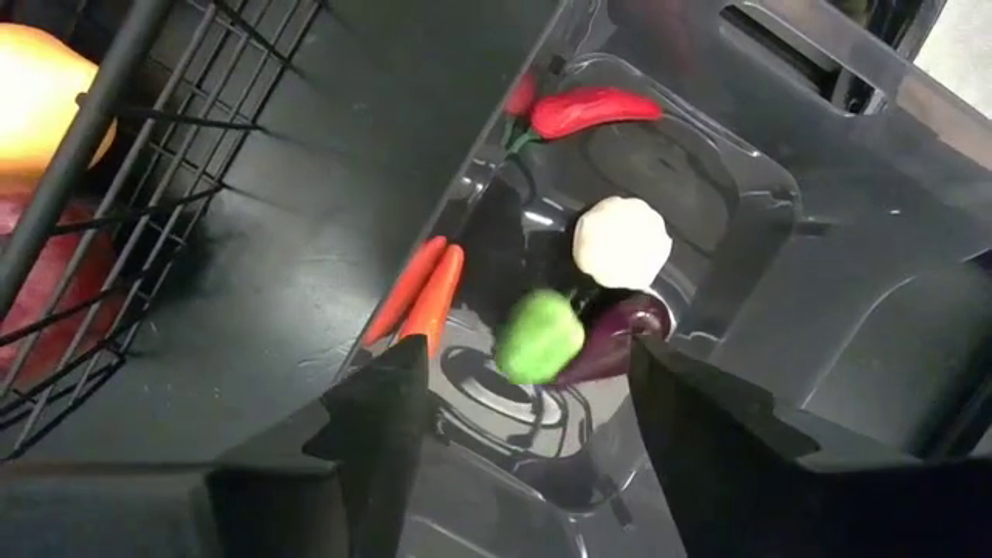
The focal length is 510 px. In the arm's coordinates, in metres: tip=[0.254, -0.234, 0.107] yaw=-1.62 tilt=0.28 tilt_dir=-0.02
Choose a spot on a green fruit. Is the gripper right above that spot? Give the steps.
Green fruit: at (543, 335)
Going straight down, the gripper lands at: (522, 305)
Error right in the image ≈ 0.008 m
Error up in the image ≈ -0.011 m
Image right, in the arm's axes = (cos(yaw), sin(yaw)) = (cos(-1.62), sin(-1.62)) = (-0.049, -0.999)
Image up, in the arm's axes = (-sin(yaw), cos(yaw)) = (0.999, -0.049)
Move = error right * image right + error up * image up = 0.008 * (-0.049, -0.999) + (-0.011) * (0.999, -0.049) = (-0.011, -0.007) m
Goal = tip + move = (0.254, -0.234) + (-0.011, -0.007) = (0.243, -0.241) m
Distance to move = sqrt((-0.011)^2 + (-0.007)^2) = 0.013 m
Lined up (within 0.02 m)? 0.013 < 0.02, so yes
